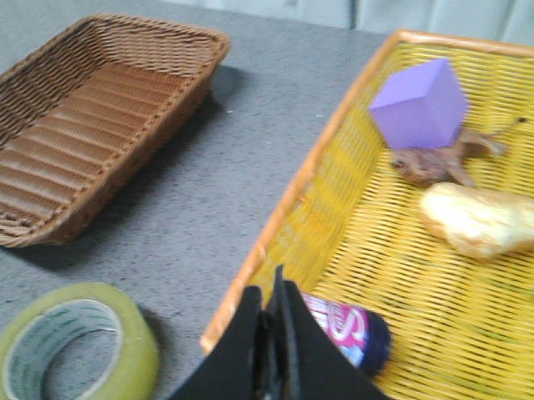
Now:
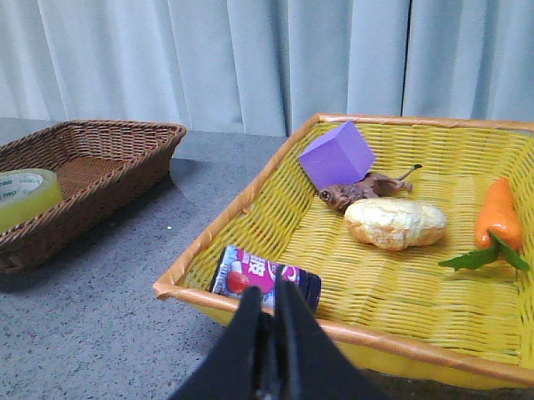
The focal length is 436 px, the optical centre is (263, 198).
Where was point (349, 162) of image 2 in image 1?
[434, 126]
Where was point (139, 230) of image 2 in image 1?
[181, 186]
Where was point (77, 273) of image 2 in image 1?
[120, 246]
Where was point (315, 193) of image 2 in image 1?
[382, 147]
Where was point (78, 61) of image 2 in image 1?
out of view
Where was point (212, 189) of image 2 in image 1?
[260, 122]
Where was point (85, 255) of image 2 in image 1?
[126, 220]
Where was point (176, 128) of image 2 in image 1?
[219, 39]
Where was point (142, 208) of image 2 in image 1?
[182, 150]
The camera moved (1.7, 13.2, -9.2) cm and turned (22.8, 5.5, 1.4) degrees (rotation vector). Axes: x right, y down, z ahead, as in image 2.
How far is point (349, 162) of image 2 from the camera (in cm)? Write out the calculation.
In image 1: (434, 126)
Lens distortion: small
With the camera's turn undone = (434, 126) rotated by (-22.8, -5.5, -1.4) degrees = (389, 298)
Shift in y = 298 - 162 = 136 px
Pixels from centre = 298 - 198 = 100 px
Depth = (focal length * move down - pixels from centre * move ahead) / shift = (436 * 13.2 - 100 * (-9.2)) / 136 = (5755.2 - (-920)) / 136 = 6675.2 / 136 = 49.1 cm
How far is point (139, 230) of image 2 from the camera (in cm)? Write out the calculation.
In image 1: (181, 186)
Lens distortion: small
With the camera's turn undone = (181, 186) rotated by (-22.8, -5.5, -1.4) degrees = (130, 372)
Shift in y = 372 - 230 = 142 px
Pixels from centre = 372 - 198 = 174 px
Depth = (focal length * move down - pixels from centre * move ahead) / shift = (436 * 13.2 - 174 * (-9.2)) / 142 = (5755.2 - (-1600.8)) / 142 = 7356 / 142 = 51.8 cm
